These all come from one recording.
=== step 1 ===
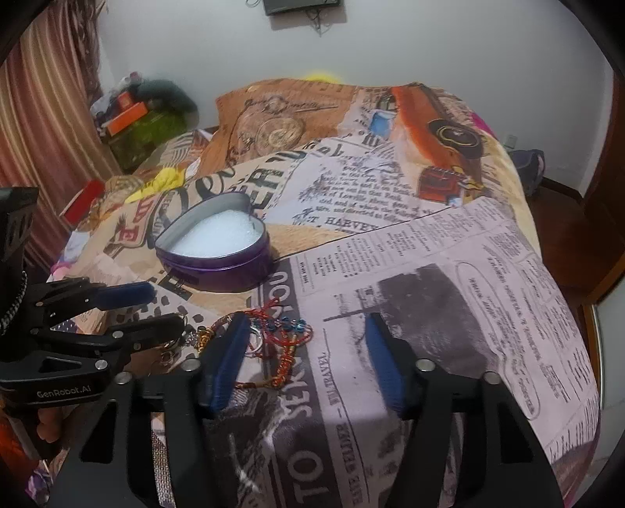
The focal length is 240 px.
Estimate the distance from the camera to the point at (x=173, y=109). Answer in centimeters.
Approx. 130 centimeters.
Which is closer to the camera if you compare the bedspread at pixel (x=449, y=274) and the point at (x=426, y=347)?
The point at (x=426, y=347).
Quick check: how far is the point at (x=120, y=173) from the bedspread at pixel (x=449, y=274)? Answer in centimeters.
Approx. 207 centimeters.
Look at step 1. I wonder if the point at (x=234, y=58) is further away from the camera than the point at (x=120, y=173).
No.
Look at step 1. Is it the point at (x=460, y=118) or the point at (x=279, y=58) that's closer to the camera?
The point at (x=460, y=118).
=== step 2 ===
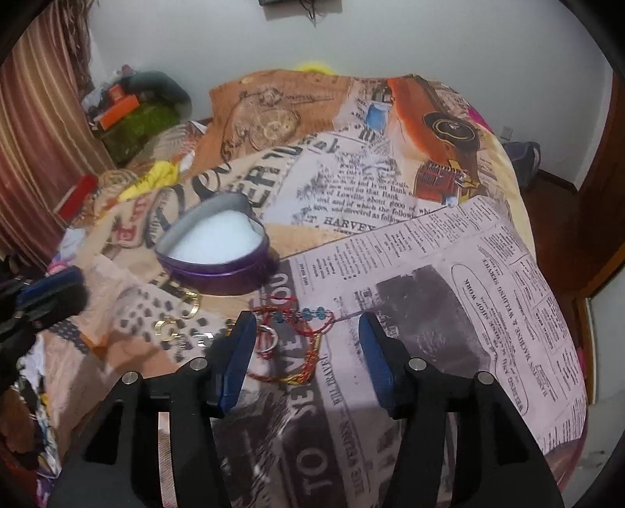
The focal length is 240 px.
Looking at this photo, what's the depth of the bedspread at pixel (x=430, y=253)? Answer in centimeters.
Approx. 19 centimeters.
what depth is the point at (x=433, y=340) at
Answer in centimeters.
Approx. 14 centimeters.
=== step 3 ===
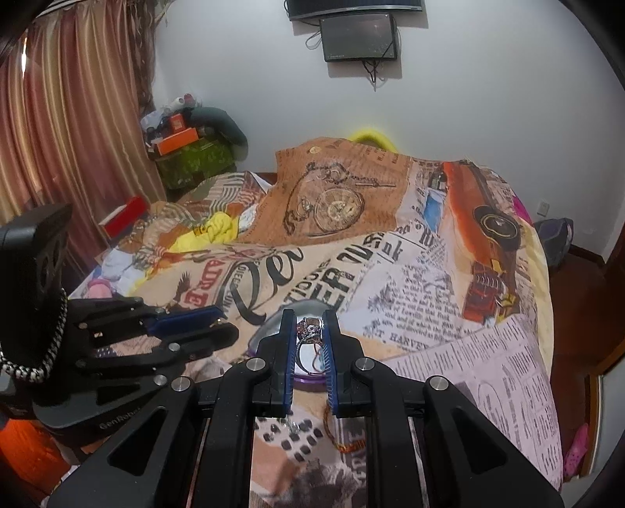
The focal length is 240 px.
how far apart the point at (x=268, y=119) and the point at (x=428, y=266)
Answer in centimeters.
Approx. 153 centimeters.
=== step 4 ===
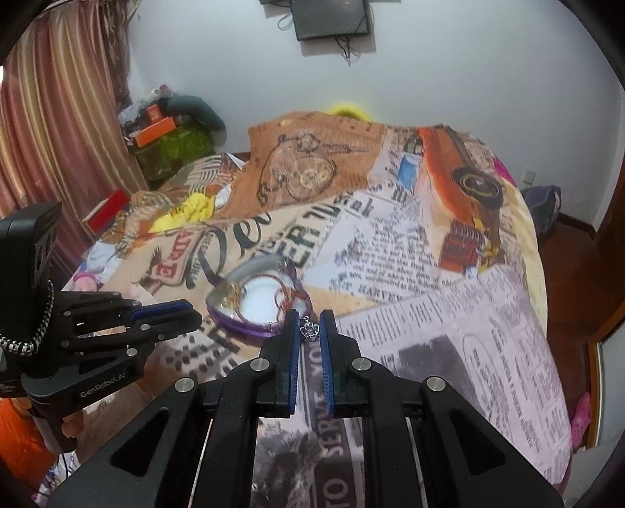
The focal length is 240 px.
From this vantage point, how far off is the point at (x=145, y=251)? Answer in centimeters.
Approx. 37 centimeters.
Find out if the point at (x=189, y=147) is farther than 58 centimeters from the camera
Yes.
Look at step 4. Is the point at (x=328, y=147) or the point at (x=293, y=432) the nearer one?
The point at (x=293, y=432).
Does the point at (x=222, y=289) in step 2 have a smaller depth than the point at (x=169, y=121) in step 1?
Yes.
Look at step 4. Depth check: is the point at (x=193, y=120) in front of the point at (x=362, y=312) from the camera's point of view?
No.
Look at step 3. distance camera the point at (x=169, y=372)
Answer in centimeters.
Approx. 10 centimeters.
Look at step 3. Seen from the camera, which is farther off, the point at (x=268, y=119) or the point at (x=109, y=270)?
The point at (x=268, y=119).
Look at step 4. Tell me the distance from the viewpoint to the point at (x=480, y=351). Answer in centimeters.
Approx. 17 centimeters.
